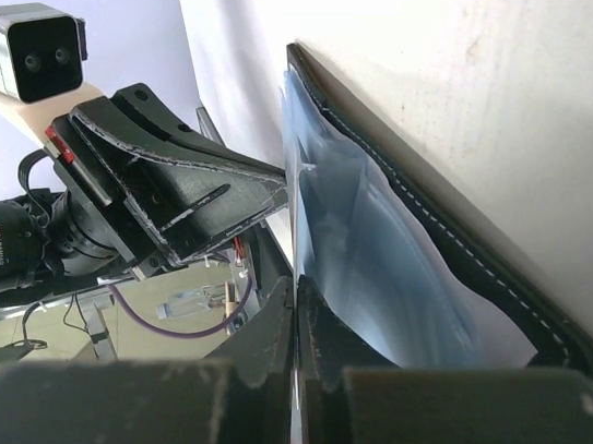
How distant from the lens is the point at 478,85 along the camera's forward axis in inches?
3.39

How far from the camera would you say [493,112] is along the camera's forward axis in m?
0.08

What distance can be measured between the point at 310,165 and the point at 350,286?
0.05 metres

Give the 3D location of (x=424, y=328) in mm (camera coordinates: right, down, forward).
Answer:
(37, 31, 121)

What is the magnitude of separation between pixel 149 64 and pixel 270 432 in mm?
737

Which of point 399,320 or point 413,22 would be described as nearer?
point 413,22

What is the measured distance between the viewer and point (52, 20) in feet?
0.75

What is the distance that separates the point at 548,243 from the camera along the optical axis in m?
0.08

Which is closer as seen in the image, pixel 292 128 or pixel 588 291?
pixel 588 291

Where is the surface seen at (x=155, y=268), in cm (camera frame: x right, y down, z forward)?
(-8.0, 2.7, 24.1)

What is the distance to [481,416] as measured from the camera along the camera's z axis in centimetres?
3.0

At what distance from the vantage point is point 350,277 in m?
0.16

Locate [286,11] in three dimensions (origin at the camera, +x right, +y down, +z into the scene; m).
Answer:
(-0.004, -0.091, 0.186)

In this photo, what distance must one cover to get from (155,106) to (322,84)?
0.12m

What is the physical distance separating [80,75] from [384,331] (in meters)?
0.23

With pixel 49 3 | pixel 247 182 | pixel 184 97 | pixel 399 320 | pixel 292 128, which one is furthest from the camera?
pixel 184 97

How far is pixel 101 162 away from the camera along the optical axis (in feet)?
0.76

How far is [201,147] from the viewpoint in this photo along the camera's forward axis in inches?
9.31

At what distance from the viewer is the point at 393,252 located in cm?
12.7

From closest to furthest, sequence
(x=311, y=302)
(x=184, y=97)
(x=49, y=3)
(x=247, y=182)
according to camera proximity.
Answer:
(x=311, y=302) < (x=247, y=182) < (x=49, y=3) < (x=184, y=97)

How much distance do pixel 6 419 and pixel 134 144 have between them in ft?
0.68

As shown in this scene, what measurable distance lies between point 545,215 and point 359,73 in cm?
7.8

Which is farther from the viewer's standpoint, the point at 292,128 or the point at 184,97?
the point at 184,97
